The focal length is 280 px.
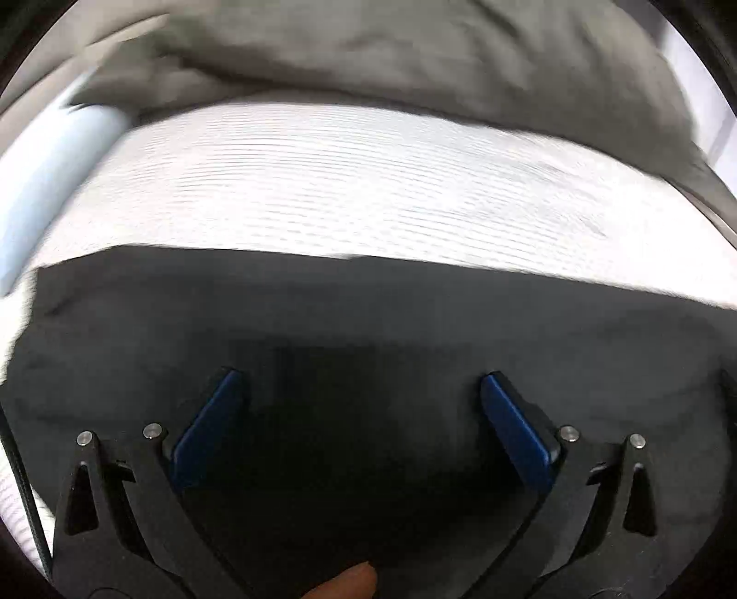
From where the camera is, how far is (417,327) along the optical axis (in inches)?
5.19

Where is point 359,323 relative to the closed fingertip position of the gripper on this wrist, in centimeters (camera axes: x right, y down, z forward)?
(-0.2, -2.3, 0.2)

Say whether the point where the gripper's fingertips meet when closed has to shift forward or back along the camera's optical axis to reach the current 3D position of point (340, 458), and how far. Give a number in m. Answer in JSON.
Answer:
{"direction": "back", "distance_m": 0.026}

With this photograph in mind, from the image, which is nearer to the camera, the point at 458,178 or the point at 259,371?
the point at 259,371

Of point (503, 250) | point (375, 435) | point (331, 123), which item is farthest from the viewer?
point (331, 123)

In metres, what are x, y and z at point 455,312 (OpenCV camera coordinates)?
(0.045, 0.007, 0.136)

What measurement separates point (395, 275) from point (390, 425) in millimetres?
73

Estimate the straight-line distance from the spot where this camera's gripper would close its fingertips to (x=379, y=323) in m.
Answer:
0.024

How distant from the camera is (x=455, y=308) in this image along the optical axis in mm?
136

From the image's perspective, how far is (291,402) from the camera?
0.378ft

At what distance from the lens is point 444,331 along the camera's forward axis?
5.16 inches

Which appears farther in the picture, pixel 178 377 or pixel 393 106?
pixel 393 106

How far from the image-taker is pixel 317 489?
97 millimetres

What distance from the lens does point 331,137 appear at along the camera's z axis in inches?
9.81

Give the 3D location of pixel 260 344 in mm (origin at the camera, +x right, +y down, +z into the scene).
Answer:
(-48, 22, 126)

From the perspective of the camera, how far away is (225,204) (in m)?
0.200

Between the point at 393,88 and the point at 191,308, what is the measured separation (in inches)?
12.09

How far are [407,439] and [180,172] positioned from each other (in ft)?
0.990

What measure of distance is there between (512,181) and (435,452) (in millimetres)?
240

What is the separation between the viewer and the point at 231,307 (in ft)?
0.442

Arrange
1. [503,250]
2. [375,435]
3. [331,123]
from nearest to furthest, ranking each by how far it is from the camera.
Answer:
[375,435]
[503,250]
[331,123]

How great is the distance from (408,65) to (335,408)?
0.336 meters

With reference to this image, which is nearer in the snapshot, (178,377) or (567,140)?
(178,377)

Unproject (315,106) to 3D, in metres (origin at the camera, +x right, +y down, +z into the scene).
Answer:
(-0.059, -0.234, 0.289)

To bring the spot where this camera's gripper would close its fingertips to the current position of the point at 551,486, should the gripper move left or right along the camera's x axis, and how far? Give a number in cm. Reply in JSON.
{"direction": "right", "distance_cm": 4.8}

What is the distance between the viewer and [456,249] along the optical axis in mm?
183

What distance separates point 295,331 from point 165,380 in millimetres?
76
